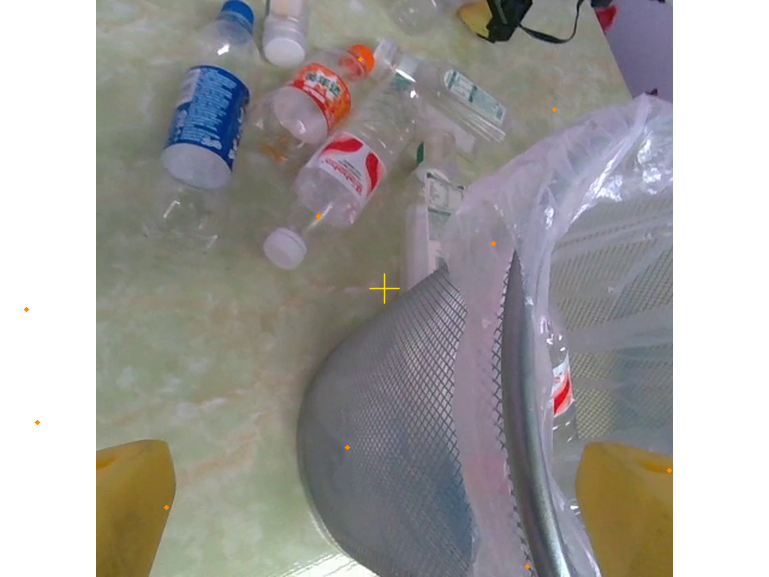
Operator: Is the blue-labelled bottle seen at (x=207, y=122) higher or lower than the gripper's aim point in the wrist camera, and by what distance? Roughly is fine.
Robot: 1 cm up
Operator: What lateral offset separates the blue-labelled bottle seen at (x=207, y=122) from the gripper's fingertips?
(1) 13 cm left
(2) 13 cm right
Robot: (1) 13 cm left
